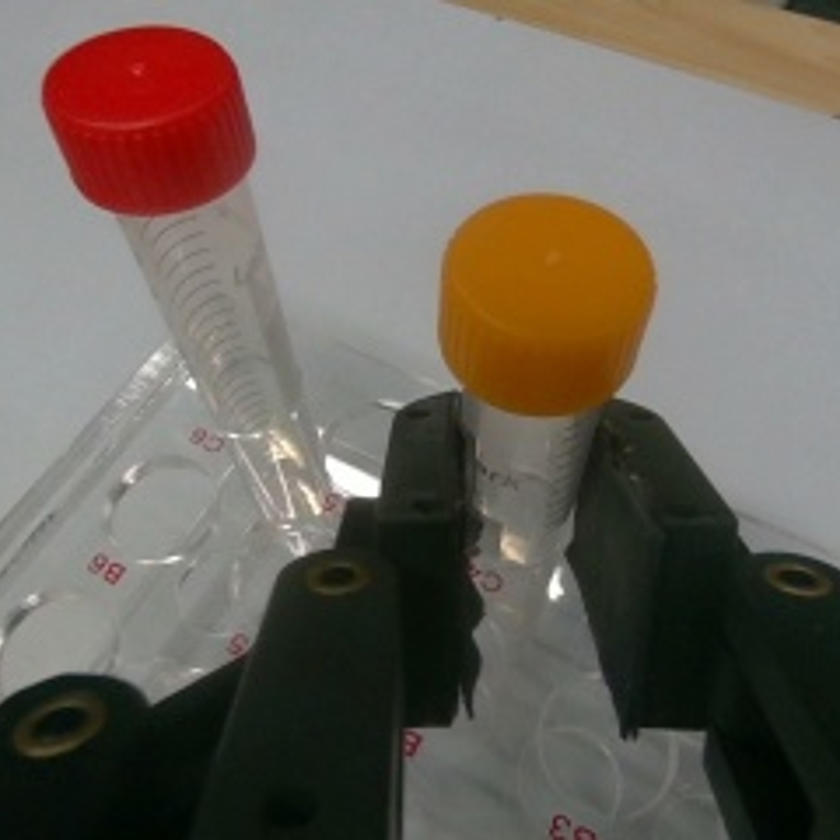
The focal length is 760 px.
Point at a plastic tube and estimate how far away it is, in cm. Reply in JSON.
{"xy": [141, 92], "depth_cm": 7.8}
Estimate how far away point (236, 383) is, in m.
0.114
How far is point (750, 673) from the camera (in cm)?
6.4
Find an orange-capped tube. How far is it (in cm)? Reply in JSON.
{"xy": [547, 264], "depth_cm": 6.0}
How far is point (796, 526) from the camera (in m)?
0.188
